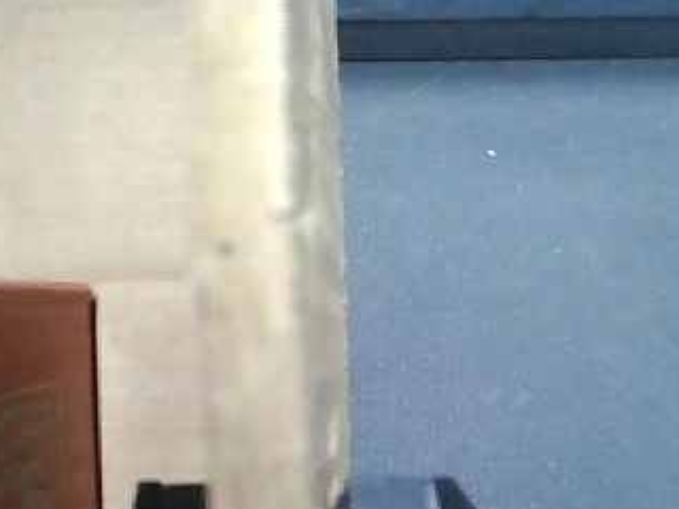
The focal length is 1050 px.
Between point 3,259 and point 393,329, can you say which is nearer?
point 3,259

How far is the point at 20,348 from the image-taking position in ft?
0.583

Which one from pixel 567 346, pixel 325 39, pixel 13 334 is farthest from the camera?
pixel 567 346

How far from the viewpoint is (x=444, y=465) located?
1.828ft

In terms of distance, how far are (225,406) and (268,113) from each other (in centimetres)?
2.0

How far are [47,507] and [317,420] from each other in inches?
5.27

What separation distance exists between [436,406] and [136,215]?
0.305 m

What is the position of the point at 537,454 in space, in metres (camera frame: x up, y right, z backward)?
(-0.105, 0.103, -0.550)

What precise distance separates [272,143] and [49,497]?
144 mm

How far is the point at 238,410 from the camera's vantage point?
0.068 meters

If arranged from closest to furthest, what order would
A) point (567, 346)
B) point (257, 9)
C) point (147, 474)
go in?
point (257, 9) < point (147, 474) < point (567, 346)

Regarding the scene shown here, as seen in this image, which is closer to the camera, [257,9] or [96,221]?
[257,9]

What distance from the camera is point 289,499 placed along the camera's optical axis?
0.224ft

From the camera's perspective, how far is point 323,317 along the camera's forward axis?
85 mm

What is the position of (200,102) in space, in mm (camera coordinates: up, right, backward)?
(10, -9, -70)

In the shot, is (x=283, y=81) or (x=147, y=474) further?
(x=147, y=474)

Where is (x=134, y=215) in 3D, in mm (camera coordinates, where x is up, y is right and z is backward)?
(10, -53, -269)

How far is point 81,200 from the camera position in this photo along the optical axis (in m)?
0.268

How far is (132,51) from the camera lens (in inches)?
10.69

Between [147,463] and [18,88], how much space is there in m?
0.103

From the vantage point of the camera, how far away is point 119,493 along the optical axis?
250 mm

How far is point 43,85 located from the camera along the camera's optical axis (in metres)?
0.270
